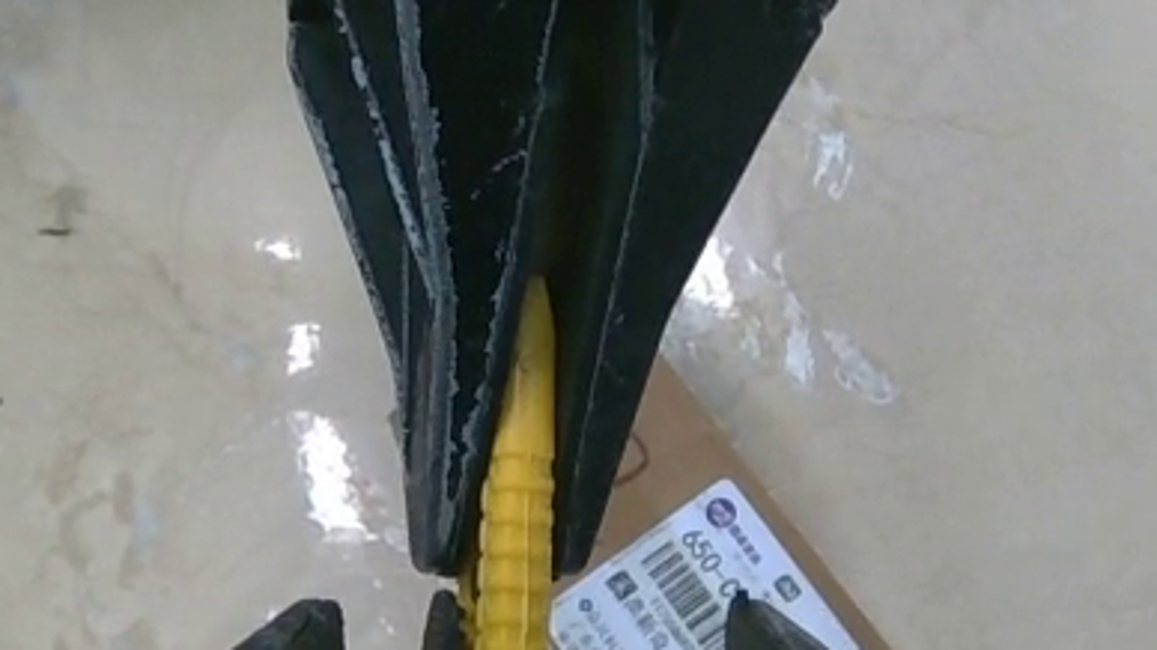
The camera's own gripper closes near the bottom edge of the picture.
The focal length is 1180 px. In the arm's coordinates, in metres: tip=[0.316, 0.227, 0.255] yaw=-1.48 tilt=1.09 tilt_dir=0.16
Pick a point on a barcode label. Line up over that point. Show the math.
Barcode label: pixel (672, 570)
Where the gripper would land: (528, 624)
Gap right in the picture ≈ 0.014 m
Gap up in the picture ≈ 0.030 m
Picture right, in the arm's axes = (cos(yaw), sin(yaw)) = (cos(-1.48), sin(-1.48)) = (0.091, -0.996)
Picture up, in the arm's axes = (-sin(yaw), cos(yaw)) = (0.996, 0.091)
Move = gap right × picture right + gap up × picture up = 0.014 × (0.091, -0.996) + 0.030 × (0.996, 0.091) = (0.031, -0.011) m
Goal = tip + move = (0.316, 0.227) + (0.031, -0.011) = (0.347, 0.216) m
Distance to move = √(0.031² + (-0.011)²) = 0.033 m
Lined up before the move (within 0.02 m)? 0.033 ≥ 0.02, so no
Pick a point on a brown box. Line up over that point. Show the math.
Brown box: pixel (678, 457)
Where the gripper would land: (528, 624)
Gap right in the picture ≈ 0.017 m
Gap up in the picture ≈ 0.062 m
Picture right, in the arm's axes = (cos(yaw), sin(yaw)) = (cos(-1.48), sin(-1.48)) = (0.091, -0.996)
Picture up, in the arm's axes = (-sin(yaw), cos(yaw)) = (0.996, 0.091)
Move = gap right × picture right + gap up × picture up = 0.017 × (0.091, -0.996) + 0.062 × (0.996, 0.091) = (0.063, -0.011) m
Goal = tip + move = (0.316, 0.227) + (0.063, -0.011) = (0.379, 0.216) m
Distance to move = √(0.063² + (-0.011)²) = 0.064 m
Lined up before the move (within 0.02 m)? 0.064 ≥ 0.02, so no
